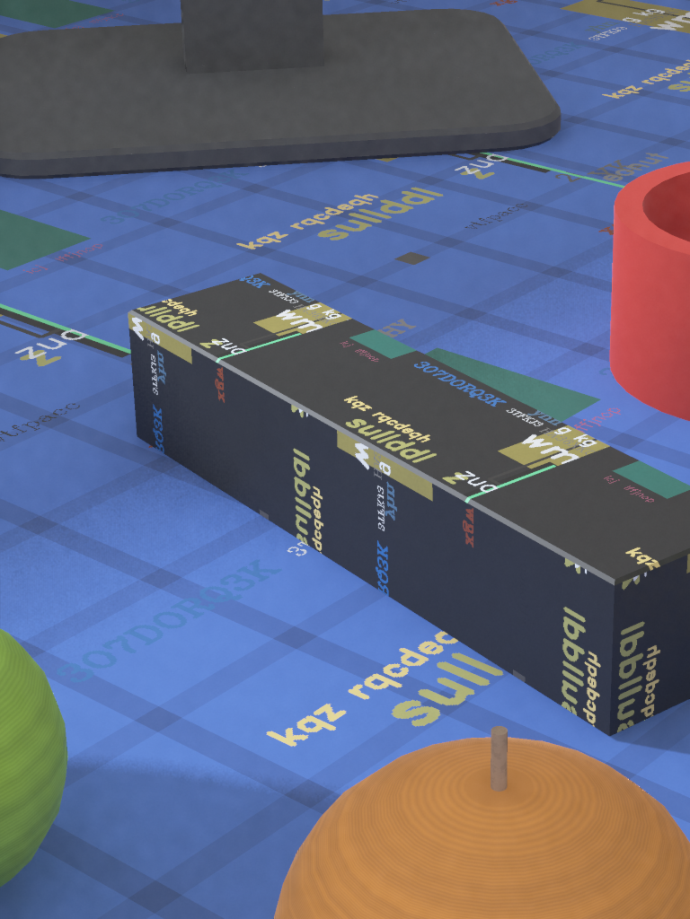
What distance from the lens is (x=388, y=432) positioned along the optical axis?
51.7cm

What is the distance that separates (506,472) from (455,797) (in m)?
0.17

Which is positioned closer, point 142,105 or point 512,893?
point 512,893

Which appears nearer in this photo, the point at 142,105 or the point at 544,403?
the point at 544,403

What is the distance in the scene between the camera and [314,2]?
2.869 ft

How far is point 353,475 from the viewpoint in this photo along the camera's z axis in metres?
0.52

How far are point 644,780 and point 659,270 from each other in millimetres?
185

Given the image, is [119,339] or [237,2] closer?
[119,339]

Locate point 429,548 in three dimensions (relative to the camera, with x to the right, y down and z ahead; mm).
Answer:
(19, 20, 503)

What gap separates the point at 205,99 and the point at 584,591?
0.44 metres

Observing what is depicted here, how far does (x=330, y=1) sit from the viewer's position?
101.5cm

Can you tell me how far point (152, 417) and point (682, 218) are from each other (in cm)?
17.2

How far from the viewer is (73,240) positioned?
745mm

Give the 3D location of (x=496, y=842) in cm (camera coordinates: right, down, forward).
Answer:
(2.2, 5.7, 32.8)

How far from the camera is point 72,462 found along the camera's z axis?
0.59m

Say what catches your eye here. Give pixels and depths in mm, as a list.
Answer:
- box (430, 490): 496 mm

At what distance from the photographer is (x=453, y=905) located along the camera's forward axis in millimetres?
322

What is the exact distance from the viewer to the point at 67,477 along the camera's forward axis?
58.5cm
